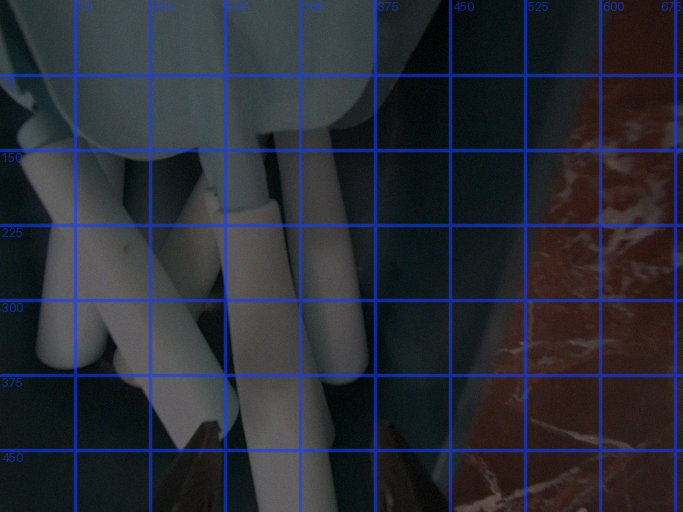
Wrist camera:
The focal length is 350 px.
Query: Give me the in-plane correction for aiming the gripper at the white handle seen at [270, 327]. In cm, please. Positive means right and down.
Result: (-1, -2)
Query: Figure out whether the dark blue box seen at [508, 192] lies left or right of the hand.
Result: right
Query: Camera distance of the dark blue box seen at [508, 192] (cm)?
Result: 8
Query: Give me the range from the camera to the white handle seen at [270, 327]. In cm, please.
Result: 10
